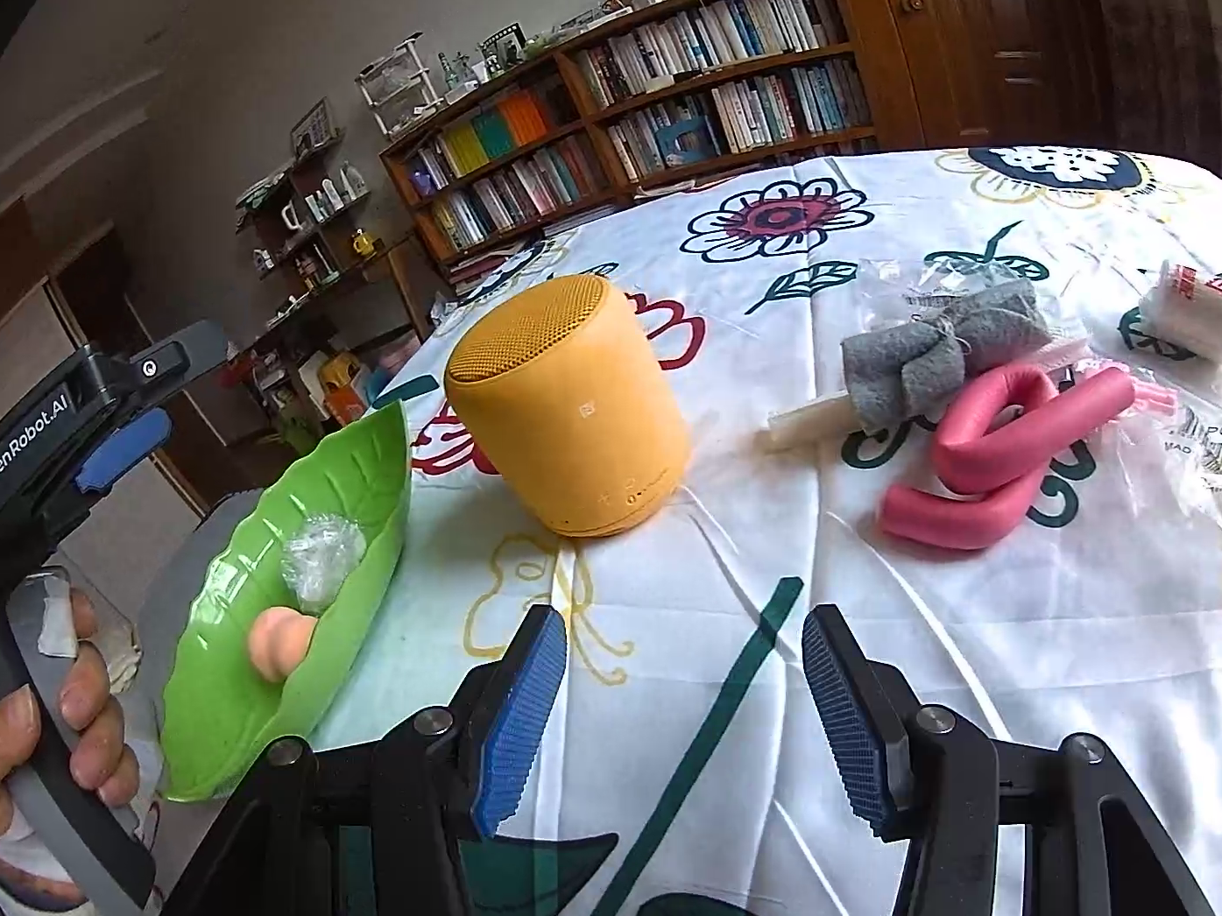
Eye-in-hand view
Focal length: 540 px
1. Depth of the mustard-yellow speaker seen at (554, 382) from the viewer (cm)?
15.3 cm
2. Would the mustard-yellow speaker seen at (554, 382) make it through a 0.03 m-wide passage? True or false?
False
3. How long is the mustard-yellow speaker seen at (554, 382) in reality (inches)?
3.7 in
